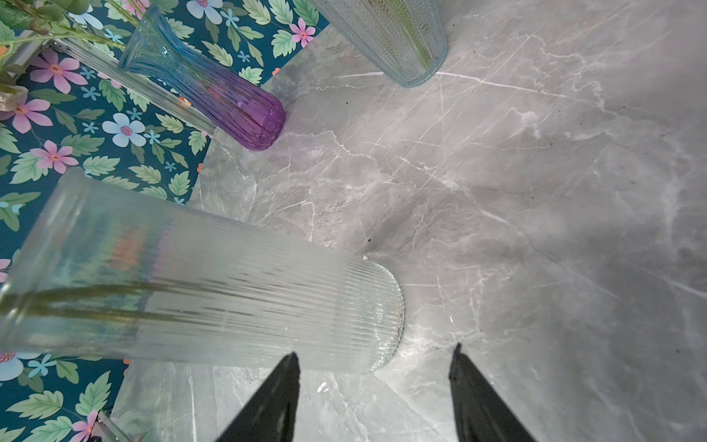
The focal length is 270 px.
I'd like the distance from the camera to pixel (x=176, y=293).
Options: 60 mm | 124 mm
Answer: 124 mm
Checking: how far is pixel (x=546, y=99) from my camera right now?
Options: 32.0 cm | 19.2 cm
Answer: 19.2 cm
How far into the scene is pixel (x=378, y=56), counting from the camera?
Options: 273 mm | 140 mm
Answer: 273 mm
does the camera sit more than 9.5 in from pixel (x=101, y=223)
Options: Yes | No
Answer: No
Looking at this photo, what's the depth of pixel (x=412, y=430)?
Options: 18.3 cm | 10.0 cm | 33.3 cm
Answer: 18.3 cm
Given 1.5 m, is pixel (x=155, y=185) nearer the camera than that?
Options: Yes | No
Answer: Yes
